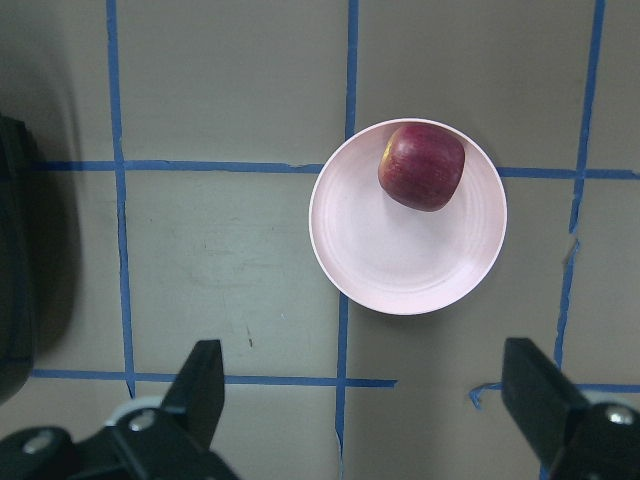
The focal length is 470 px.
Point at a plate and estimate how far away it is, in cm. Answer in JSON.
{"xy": [403, 260], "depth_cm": 49.5}
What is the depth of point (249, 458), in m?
0.547
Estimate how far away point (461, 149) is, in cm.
42.0
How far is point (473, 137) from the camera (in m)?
0.479
